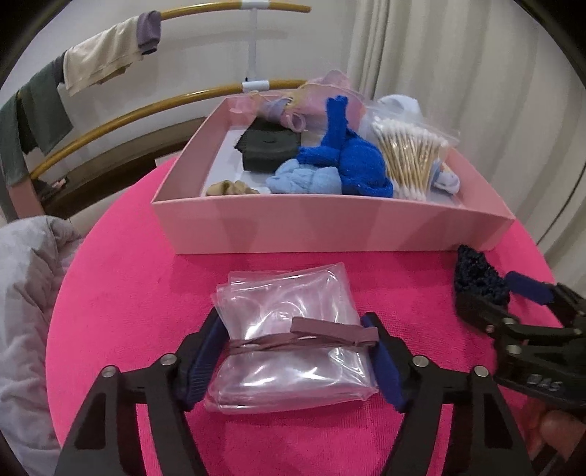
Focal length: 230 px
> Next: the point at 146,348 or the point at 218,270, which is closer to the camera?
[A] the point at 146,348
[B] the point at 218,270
[A]
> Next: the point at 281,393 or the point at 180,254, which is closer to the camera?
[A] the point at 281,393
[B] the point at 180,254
[A]
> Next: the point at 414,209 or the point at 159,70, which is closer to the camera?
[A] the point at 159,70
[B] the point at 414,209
[B]
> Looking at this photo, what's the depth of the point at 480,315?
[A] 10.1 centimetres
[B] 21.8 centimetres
[A]
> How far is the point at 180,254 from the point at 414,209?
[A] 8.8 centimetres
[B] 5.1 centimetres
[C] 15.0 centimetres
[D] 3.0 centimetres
[C]
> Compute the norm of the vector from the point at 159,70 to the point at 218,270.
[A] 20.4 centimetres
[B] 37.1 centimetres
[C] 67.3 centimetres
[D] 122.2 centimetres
[D]
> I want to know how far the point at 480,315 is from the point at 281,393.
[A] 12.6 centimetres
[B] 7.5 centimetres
[A]
